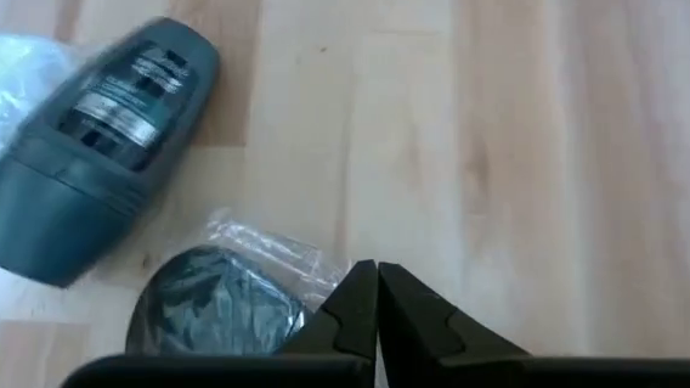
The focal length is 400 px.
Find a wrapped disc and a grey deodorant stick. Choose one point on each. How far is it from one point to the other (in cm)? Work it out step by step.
Wrapped disc: at (220, 318), depth ≈ 14.1 cm
Grey deodorant stick: at (86, 169), depth ≈ 12.4 cm
Difference across the image ≈ 6.4 cm
Depth difference = 14.1 − 12.4 = 1.7 cm
Straight-line distance = √(difference across the image² + depth difference²) = √(6.4² + 1.7²) = 6.6 cm
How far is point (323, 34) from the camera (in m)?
0.177
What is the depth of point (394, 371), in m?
0.085
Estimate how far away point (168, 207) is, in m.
0.160
